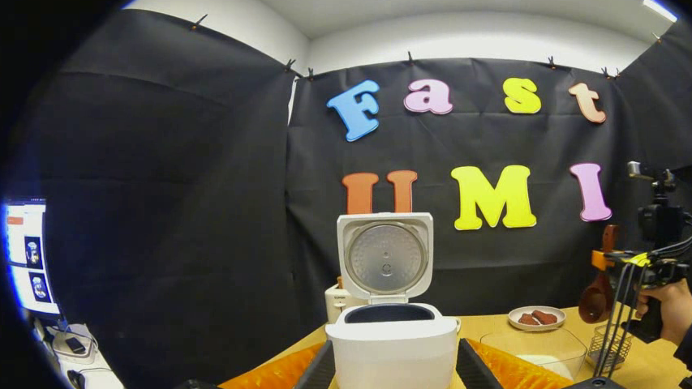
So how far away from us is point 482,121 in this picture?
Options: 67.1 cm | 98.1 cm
98.1 cm
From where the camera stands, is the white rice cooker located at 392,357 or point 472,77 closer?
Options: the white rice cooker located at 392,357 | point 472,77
the white rice cooker located at 392,357
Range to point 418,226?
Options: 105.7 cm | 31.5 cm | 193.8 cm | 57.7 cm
57.7 cm
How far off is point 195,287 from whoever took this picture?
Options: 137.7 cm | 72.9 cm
72.9 cm
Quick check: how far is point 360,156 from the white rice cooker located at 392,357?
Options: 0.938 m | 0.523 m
0.938 m
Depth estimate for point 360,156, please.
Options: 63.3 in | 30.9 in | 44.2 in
44.2 in
